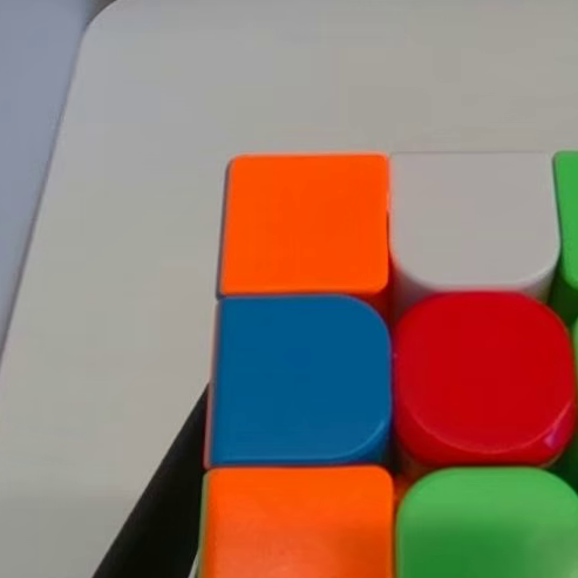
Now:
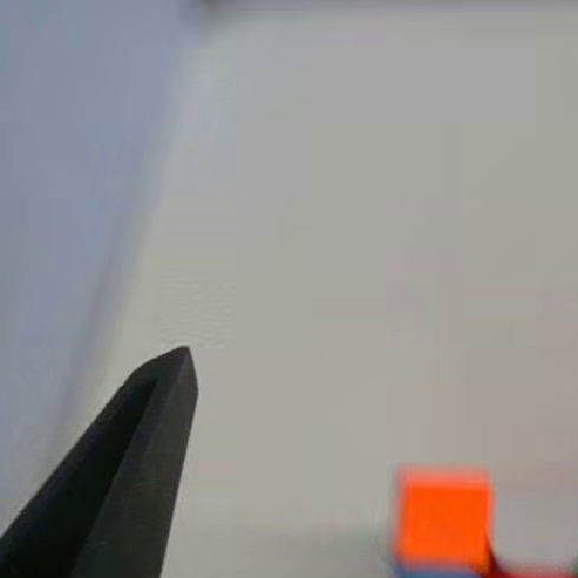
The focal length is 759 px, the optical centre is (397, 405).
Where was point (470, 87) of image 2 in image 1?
[342, 71]
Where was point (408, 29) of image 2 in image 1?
[285, 17]
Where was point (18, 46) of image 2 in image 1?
out of view
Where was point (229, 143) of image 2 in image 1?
[120, 127]
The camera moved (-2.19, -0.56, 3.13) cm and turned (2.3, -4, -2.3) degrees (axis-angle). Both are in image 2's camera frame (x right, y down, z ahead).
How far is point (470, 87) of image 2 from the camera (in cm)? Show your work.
Same point in image 1: (342, 71)
Lens distortion: small
With the camera's turn undone = (342, 71) rotated by (-2.3, 4, 2.3) degrees = (408, 107)
Parallax in x = 408 - 470 = -62 px
Pixels from centre = 408 - 397 = 11 px
Depth = (focal length * move right - pixels from centre * move ahead) / parallax = (759 * (-2.19) - 11 * 3.13) / (-62) = (-1662.21 - 34.43) / (-62) = -1696.64 / (-62) = 27.4 cm
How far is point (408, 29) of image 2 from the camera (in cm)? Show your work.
Same point in image 1: (285, 17)
Lens distortion: small
With the camera's turn undone = (285, 17) rotated by (-2.3, 4, 2.3) degrees = (355, 54)
Parallax in x = 355 - 408 = -53 px
Pixels from centre = 355 - 397 = -42 px
Depth = (focal length * move right - pixels from centre * move ahead) / parallax = (759 * (-2.19) - (-42) * 3.13) / (-53) = (-1662.21 - (-131.46)) / (-53) = -1530.75 / (-53) = 28.9 cm
